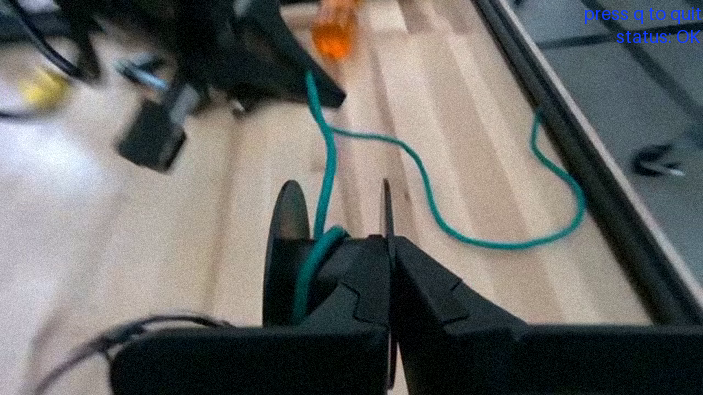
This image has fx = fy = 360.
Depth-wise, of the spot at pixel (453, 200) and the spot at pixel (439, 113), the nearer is the spot at pixel (453, 200).
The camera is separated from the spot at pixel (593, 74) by 1537 millimeters.
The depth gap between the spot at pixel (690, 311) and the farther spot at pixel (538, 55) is 168 millimeters.
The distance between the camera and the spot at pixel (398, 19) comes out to 474 millimeters.
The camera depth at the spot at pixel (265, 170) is 346 millimeters.
